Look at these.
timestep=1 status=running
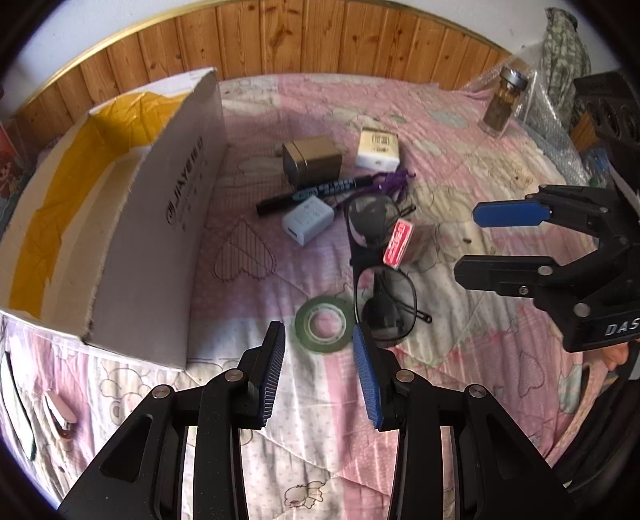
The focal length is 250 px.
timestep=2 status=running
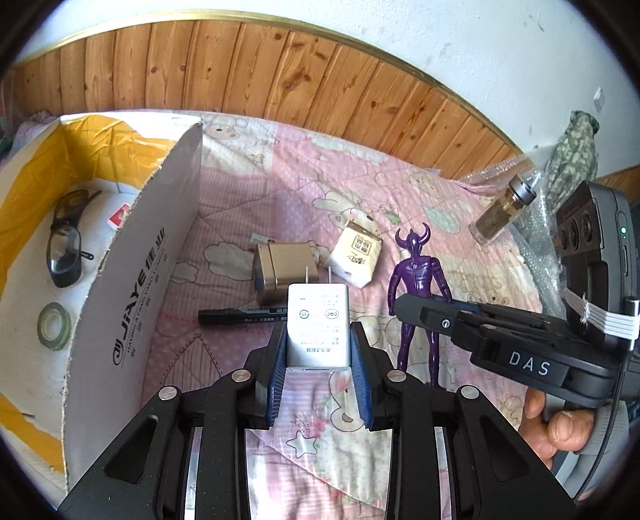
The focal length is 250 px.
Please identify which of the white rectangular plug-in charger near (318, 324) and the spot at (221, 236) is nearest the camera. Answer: Should be the white rectangular plug-in charger near (318, 324).
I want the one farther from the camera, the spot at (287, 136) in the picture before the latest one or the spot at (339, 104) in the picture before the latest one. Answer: It would be the spot at (339, 104) in the picture before the latest one.
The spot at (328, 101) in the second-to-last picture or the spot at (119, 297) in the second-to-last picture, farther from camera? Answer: Looks like the spot at (328, 101) in the second-to-last picture.
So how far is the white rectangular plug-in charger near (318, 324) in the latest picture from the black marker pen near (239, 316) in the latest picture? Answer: About 4.9 inches.
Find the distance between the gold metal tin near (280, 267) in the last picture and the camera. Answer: Looks like 8.5 inches.
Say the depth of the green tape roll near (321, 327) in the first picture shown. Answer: 7.9 inches or so.
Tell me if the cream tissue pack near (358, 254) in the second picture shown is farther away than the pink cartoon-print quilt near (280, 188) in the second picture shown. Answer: no
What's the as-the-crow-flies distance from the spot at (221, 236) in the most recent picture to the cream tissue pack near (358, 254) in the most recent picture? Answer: It comes to 6.3 inches.
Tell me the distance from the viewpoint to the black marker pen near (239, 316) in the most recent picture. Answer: Estimated at 8.4 inches.
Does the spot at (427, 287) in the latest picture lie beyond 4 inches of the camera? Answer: yes
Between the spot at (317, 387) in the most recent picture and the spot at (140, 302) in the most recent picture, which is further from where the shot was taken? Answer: That would be the spot at (317, 387) in the most recent picture.
